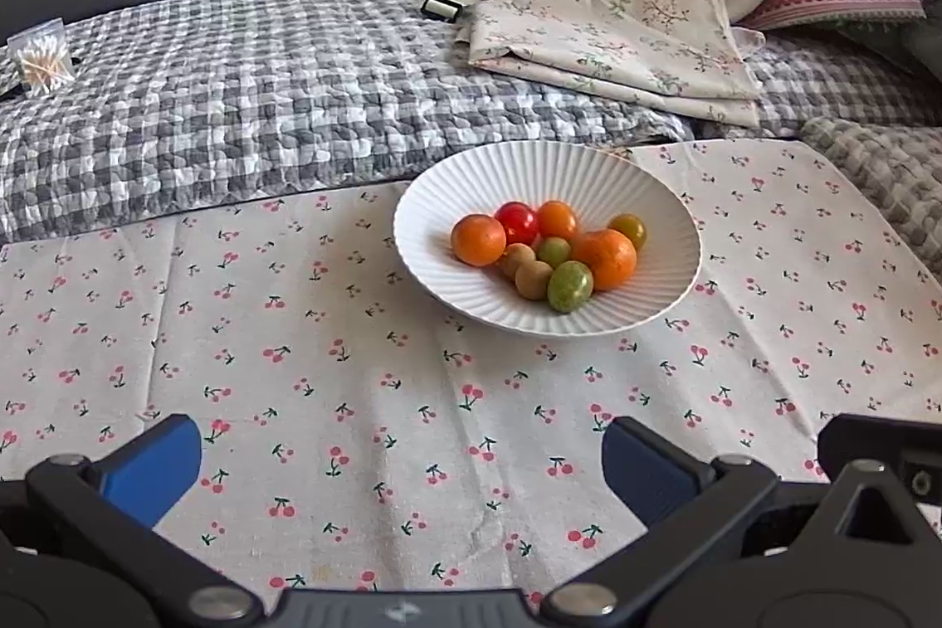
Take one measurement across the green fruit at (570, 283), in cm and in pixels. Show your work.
Real size ≈ 3.4 cm
Edges: (563, 313), (577, 261)
Apparent size = √((577 - 563)² + (313 - 261)²) = 54 px
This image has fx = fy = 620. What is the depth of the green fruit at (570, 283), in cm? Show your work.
Depth = focal length · real size / apparent size = 620 · 3.4 / 54 = 39.0 cm
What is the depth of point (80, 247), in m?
0.487
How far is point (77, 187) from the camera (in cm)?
49.3
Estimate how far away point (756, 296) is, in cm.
39.8
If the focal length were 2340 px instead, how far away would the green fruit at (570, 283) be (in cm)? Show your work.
Depth = focal length · real size / apparent size = 2340 · 3.4 / 54 = 147.3 cm
